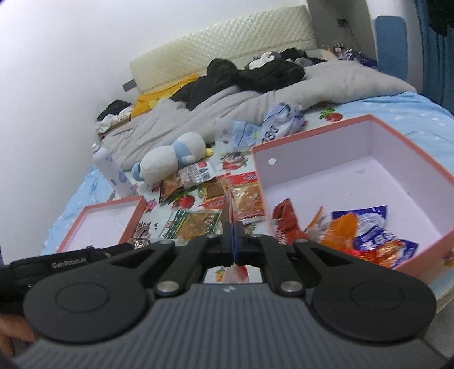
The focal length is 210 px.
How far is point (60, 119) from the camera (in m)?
1.341
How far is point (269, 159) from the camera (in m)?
0.474
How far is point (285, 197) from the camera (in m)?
0.470
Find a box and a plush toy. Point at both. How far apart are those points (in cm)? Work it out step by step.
Box: pixel (357, 163), depth ≈ 46.6 cm
Plush toy: pixel (161, 162), depth ≈ 62.0 cm
Gap across the image ≈ 53.1 cm
Depth gap = 62.0 - 46.6 = 15.4 cm
Distance = √(gap across the image² + depth gap²) = √(53.1² + 15.4²) = 55.3 cm
